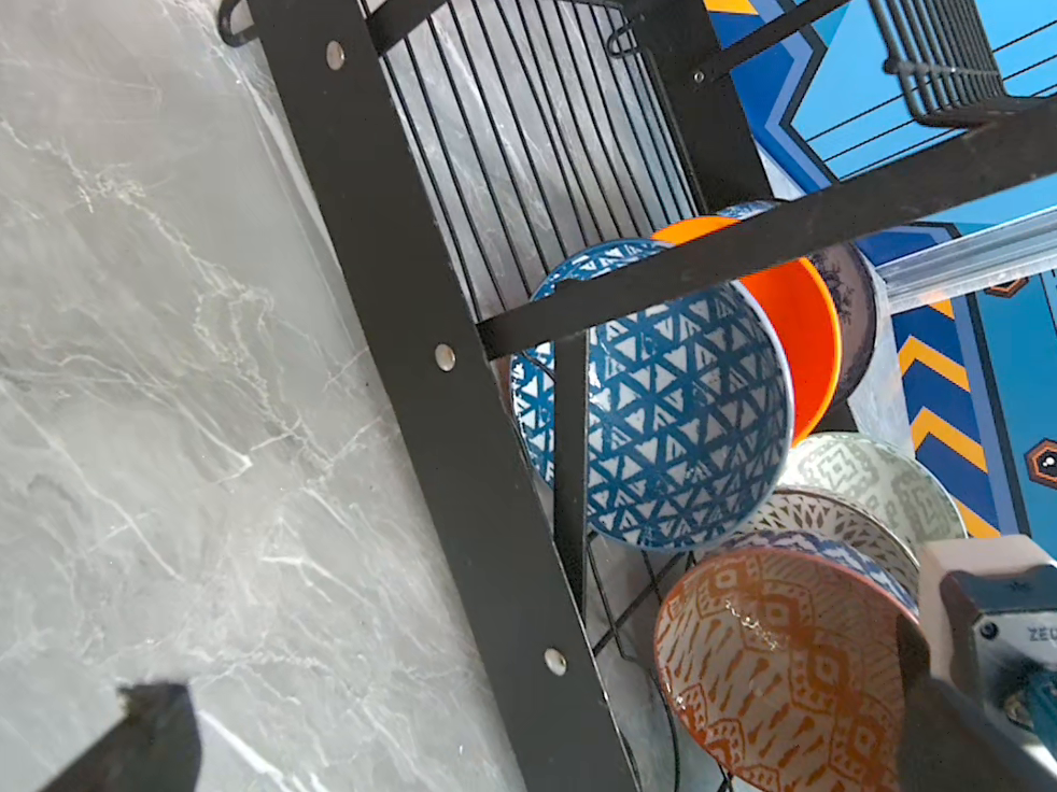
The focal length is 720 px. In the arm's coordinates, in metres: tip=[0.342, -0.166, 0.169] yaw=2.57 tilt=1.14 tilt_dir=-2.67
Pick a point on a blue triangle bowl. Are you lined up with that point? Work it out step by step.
Blue triangle bowl: pixel (676, 437)
Where the gripper would land, going straight down: (101, 707)
Error right in the image ≈ 0.161 m
Error up in the image ≈ 0.086 m
Image right, in the arm's axes = (cos(yaw), sin(yaw)) = (cos(2.57), sin(2.57)) = (-0.841, 0.541)
Image up, in the arm's axes = (-sin(yaw), cos(yaw)) = (-0.541, -0.841)
Move = error right · image right + error up · image up = 0.161 · (-0.841, 0.541) + 0.086 · (-0.541, -0.841) = (-0.182, 0.015) m
Goal = tip + move = (0.342, -0.166) + (-0.182, 0.015) = (0.160, -0.151) m
Distance to move = √((-0.182)² + 0.015²) = 0.183 m
Lined up (within 0.02 m)? 0.183 ≥ 0.02, so no
